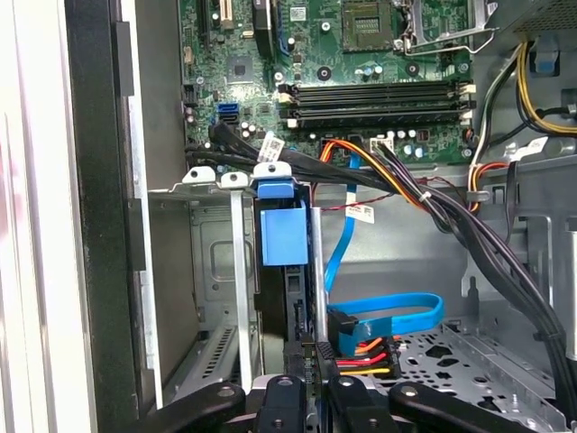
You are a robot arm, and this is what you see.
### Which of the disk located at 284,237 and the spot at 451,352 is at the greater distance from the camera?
The spot at 451,352

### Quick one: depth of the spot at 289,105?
295 millimetres

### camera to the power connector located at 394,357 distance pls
179 millimetres

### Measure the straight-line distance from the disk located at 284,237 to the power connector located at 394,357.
83 millimetres

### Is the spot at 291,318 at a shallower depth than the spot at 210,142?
Yes

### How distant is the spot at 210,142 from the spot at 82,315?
202 millimetres

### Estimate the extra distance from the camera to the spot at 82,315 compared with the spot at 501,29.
60 millimetres

